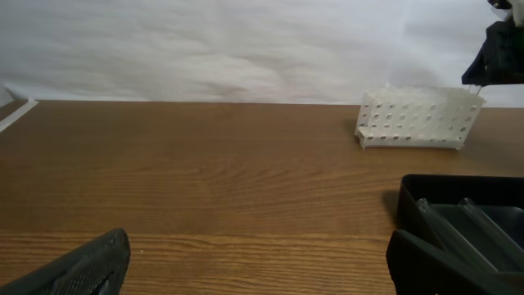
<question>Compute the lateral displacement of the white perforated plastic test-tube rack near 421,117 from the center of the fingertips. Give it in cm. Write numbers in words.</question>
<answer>twenty-five centimetres to the right</answer>
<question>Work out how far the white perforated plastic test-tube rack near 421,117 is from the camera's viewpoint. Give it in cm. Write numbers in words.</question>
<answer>forty-four centimetres</answer>
